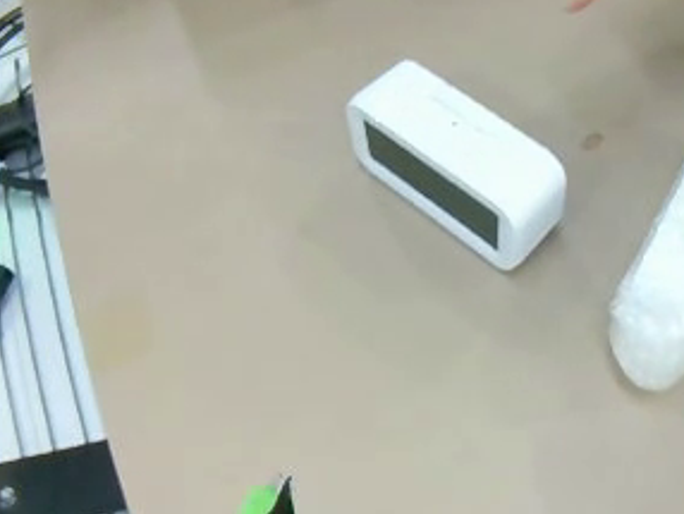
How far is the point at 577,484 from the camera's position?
0.446 metres

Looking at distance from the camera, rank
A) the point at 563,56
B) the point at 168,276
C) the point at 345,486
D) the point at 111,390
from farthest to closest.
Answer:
the point at 563,56 > the point at 168,276 > the point at 111,390 > the point at 345,486

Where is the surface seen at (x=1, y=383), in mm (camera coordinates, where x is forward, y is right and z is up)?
(708, -297, -107)

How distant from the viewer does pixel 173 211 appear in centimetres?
57.8

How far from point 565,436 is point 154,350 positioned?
0.830ft

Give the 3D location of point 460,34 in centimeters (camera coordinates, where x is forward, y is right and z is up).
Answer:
(61.4, 8.3, 16.2)

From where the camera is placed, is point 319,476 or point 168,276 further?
point 168,276

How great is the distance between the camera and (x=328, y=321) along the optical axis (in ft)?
1.706

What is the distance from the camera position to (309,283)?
534 mm

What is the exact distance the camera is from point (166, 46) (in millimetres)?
656

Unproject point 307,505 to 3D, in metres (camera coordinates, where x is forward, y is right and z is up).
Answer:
(0.467, -0.022, -0.137)

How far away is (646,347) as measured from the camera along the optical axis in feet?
1.374

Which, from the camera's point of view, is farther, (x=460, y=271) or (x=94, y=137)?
(x=94, y=137)

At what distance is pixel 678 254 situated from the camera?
16.45 inches

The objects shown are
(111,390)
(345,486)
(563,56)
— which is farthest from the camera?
(563,56)

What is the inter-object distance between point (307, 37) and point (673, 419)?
37.9 centimetres

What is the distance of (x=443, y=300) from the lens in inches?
20.23

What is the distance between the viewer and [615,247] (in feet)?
1.676

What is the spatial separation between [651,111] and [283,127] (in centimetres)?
25.3

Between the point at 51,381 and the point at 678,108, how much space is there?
53.6 centimetres

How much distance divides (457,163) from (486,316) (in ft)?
0.307

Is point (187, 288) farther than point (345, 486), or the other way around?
point (187, 288)

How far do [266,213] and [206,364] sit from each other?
0.108m
